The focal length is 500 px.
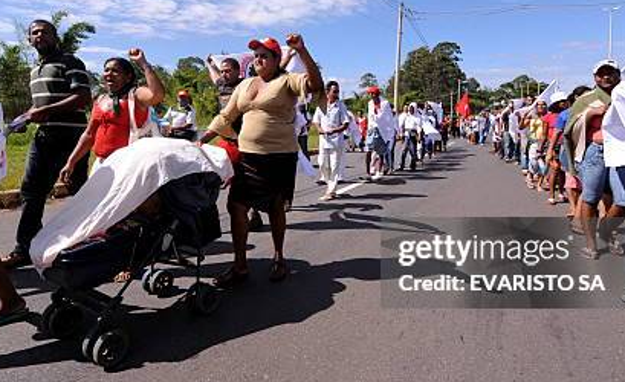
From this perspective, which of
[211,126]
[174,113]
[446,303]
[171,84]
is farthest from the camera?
[171,84]

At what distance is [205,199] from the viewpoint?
3032mm

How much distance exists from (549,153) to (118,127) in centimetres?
592

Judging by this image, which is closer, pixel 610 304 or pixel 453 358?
pixel 453 358

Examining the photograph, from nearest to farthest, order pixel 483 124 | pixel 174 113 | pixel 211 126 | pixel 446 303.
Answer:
pixel 446 303 → pixel 211 126 → pixel 174 113 → pixel 483 124

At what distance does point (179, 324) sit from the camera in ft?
10.1

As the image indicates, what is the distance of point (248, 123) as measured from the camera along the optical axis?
3.78m

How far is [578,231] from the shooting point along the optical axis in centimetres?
560

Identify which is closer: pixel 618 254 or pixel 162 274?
pixel 162 274

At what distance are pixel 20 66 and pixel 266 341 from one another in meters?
33.5

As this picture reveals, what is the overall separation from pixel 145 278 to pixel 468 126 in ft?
106

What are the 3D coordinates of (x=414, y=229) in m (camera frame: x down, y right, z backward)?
(0.44, 1.16, -5.76)

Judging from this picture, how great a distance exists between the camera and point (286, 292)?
12.1ft

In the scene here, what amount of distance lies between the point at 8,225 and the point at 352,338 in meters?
4.68

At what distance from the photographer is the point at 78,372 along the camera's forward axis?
251cm

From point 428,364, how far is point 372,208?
4536mm

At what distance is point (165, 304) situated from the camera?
134 inches

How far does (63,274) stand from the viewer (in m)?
2.52

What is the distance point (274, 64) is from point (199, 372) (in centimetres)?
219

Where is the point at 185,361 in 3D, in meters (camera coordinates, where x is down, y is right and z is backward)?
(0.89, -0.66, -2.63)

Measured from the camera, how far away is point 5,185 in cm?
754

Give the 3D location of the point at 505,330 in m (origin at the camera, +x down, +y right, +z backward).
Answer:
(0.83, 1.14, -3.06)

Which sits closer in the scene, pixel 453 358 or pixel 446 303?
pixel 453 358
